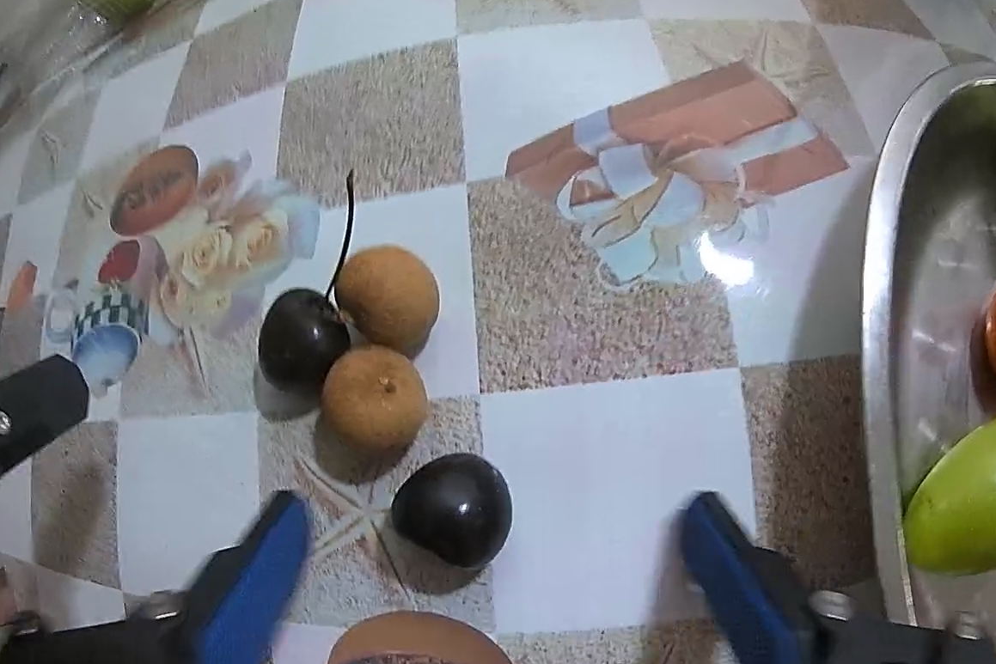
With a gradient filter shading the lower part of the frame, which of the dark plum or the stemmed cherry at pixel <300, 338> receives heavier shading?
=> the dark plum
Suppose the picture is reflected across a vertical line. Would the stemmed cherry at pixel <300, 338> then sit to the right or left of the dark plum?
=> right
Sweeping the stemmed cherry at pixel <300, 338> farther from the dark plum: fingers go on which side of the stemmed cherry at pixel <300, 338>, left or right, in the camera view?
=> right
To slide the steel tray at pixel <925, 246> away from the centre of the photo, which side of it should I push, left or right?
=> left
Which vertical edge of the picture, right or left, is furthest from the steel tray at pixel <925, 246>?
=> left
